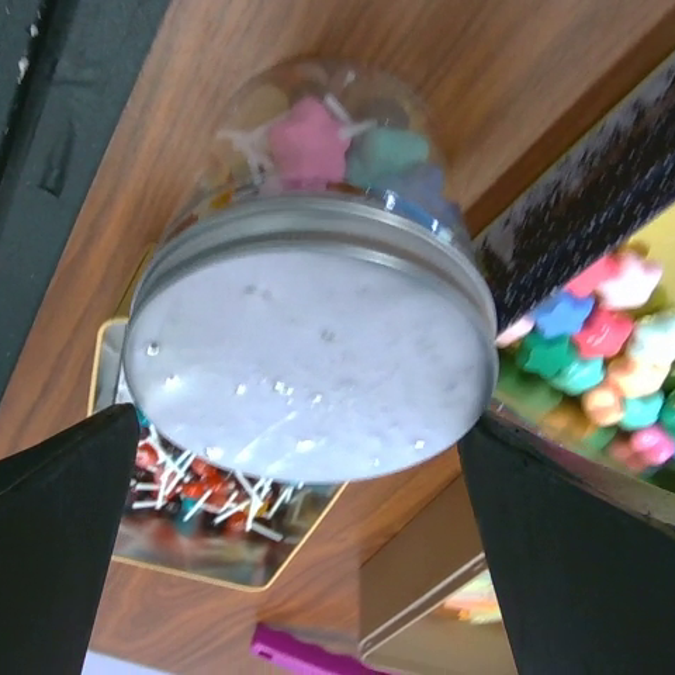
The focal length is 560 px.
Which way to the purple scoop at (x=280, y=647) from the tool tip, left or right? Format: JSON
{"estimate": "left"}
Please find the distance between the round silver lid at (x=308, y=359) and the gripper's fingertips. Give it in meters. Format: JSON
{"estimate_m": 0.036}
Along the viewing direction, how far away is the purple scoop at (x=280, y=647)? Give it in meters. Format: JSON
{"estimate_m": 0.478}
